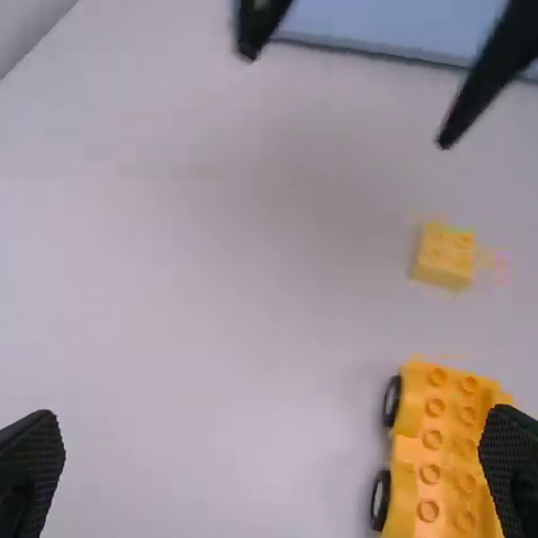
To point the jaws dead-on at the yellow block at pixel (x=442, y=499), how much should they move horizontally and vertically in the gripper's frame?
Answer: right by 3.1 in, then down by 4.2 in
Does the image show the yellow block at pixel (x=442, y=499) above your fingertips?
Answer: no
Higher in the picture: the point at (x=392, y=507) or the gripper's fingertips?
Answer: the gripper's fingertips
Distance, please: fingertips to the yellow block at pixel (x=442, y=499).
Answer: 5.7 in
